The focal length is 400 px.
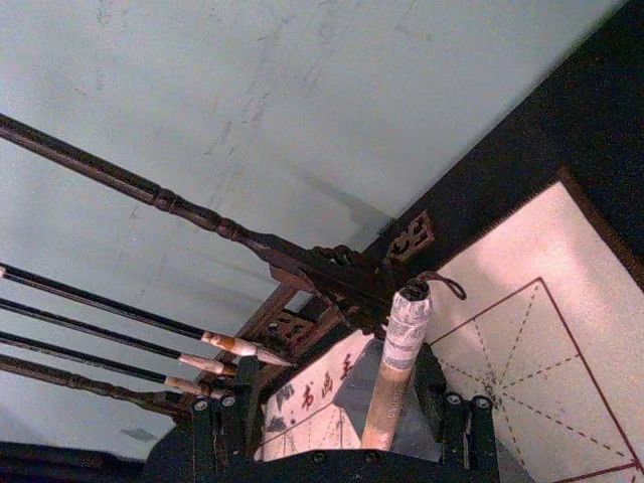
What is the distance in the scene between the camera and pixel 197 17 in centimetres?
26.6

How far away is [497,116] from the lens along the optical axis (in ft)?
1.06

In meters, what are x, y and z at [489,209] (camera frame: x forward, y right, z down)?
(0.292, 0.126, -0.024)

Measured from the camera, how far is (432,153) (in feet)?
1.15

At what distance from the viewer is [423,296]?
0.471ft

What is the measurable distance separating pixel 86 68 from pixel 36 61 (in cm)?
3.3

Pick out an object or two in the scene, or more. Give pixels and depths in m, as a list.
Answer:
- handle (394,367): 0.163 m

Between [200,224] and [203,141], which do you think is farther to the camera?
[203,141]

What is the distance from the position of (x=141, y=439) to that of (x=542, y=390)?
87.5 cm

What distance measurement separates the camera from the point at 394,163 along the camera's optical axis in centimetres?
35.6

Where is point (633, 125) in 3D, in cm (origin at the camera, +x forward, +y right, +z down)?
(22.5, 18.0, -6.7)

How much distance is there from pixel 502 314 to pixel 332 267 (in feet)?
0.37

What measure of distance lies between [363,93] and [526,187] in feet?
0.46

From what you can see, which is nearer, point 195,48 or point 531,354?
point 531,354

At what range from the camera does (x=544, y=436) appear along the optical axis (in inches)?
7.75

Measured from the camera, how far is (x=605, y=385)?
0.603ft

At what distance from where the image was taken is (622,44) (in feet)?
0.83

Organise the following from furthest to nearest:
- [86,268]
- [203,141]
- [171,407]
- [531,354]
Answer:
[86,268], [171,407], [203,141], [531,354]
